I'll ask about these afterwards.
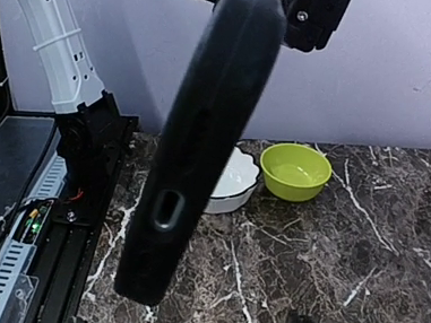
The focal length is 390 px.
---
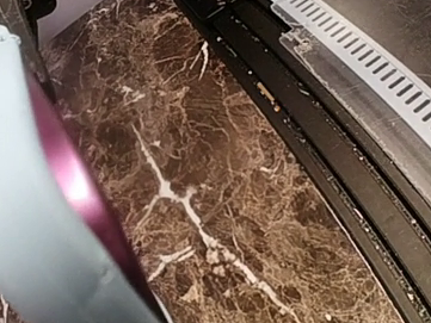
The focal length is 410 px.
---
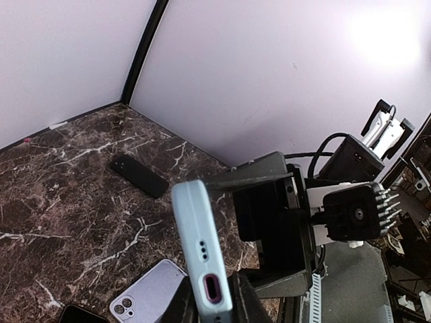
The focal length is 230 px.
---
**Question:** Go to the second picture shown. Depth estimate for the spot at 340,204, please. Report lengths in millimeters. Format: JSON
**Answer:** {"answer_mm": 298}

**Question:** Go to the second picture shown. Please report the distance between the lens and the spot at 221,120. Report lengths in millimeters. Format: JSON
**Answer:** {"answer_mm": 386}

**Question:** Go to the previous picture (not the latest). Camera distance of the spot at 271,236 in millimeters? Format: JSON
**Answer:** {"answer_mm": 308}

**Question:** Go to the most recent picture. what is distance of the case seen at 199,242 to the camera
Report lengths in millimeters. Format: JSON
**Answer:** {"answer_mm": 71}

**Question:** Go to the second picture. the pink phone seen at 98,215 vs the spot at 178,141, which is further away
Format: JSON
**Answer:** {"answer": "spot at 178,141"}

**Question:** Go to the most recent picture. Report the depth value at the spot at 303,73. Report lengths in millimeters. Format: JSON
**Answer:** {"answer_mm": 650}

